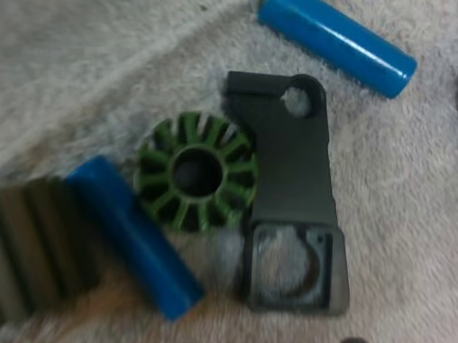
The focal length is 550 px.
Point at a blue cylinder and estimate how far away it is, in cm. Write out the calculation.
Pixel: (137, 237)
Edges: (84, 164), (188, 309)
Size in the image = √((188 - 84)² + (309 - 164)²) = 178 px
True size ≈ 6.1 cm
Distance from the camera = focal length × true size / size in the image = 550 × 6.1 / 178 = 18.8 cm
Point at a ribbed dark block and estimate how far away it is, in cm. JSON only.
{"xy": [19, 249], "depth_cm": 16.7}
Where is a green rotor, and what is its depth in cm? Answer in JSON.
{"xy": [197, 175], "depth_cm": 17.5}
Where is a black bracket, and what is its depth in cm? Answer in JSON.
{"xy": [288, 196], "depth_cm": 19.8}
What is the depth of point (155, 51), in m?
0.208
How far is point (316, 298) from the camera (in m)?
0.205
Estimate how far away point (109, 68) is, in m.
0.205
